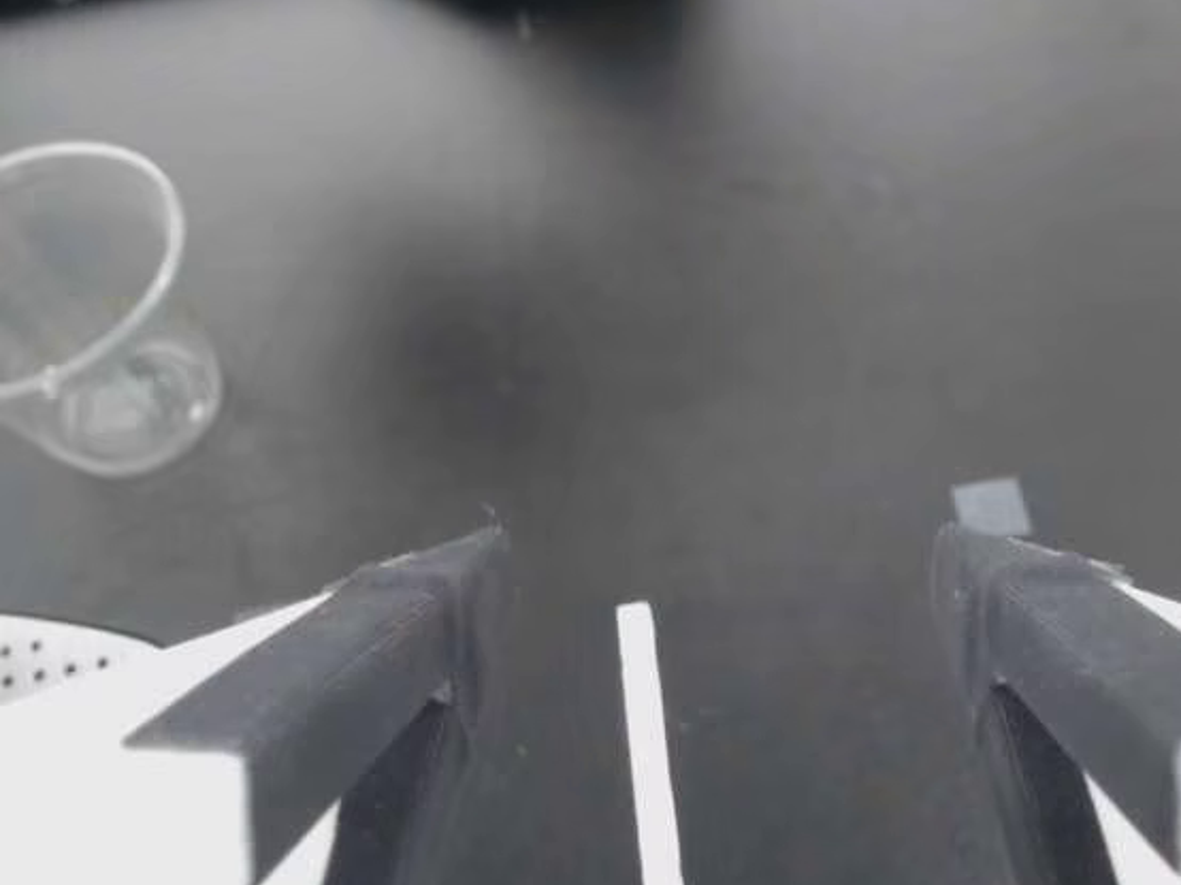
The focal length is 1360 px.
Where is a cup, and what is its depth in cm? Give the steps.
Pixel: (111, 378)
Edges: (111, 146), (111, 476)
Size in the image = 476 - 146 = 330 px
Physical size ≈ 10.0 cm
Distance from the camera = focal length · physical size / size in the image = 1360 · 10.0 / 330 = 41.2 cm
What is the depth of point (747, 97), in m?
0.477
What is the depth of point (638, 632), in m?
0.378
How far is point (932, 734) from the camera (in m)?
0.355
